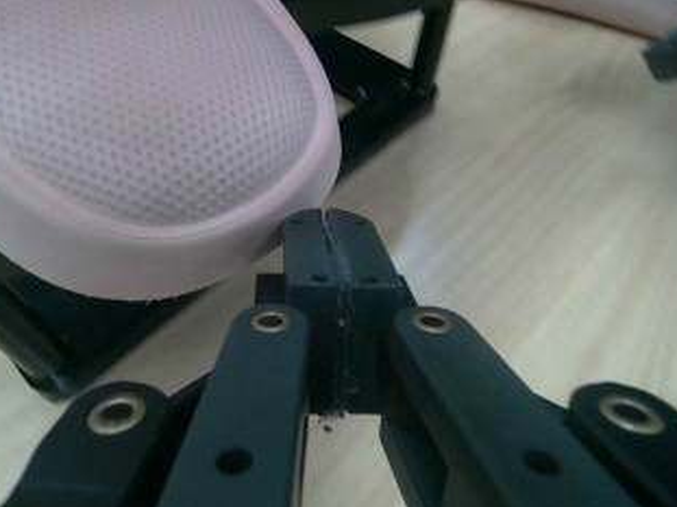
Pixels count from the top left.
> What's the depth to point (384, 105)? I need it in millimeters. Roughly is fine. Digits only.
279
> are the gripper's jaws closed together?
yes, they're closed
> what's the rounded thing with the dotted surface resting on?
it's resting on a black frame or rack.
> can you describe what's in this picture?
a black gripper with its jaws closed is right by a pale pink, rounded object with a dotted surface, which sits on a black frame over a light wood-look surface.
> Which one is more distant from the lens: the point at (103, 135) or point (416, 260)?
point (416, 260)
